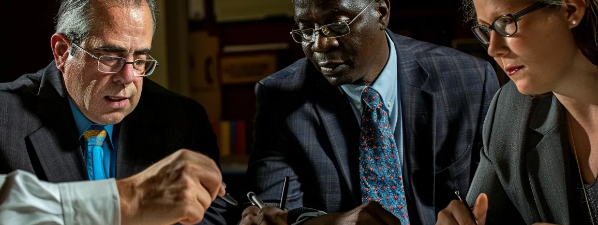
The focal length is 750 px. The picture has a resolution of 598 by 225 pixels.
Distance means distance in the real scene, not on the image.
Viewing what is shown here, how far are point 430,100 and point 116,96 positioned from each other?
0.91 m

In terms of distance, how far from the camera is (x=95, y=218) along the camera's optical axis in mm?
1240

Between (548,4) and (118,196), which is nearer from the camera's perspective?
(118,196)

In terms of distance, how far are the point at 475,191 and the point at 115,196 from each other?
3.23 ft

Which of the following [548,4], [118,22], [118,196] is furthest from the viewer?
[118,22]

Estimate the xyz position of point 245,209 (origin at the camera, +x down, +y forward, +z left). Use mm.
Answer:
(257, 1978, 142)

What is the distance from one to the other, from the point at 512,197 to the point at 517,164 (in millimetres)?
83

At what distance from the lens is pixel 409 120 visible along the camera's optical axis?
221cm

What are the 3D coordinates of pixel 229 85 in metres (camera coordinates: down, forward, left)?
(-0.18, 5.02, 0.47)

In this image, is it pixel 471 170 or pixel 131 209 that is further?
pixel 471 170

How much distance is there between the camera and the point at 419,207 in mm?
2162

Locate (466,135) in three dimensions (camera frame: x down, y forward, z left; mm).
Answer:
(65, 2199, -483)

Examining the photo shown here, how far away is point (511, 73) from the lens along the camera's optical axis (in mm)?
1728

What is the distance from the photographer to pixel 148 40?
213cm

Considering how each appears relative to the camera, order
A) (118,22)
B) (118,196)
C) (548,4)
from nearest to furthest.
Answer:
1. (118,196)
2. (548,4)
3. (118,22)

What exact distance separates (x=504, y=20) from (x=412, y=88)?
0.61m

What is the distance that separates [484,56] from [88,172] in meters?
2.55

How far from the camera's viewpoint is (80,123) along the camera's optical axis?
216 centimetres

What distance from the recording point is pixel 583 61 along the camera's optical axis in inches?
66.9

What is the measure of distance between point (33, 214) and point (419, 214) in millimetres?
1244

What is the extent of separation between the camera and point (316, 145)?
7.26 feet

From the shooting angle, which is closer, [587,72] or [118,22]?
[587,72]

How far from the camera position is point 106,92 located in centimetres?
207
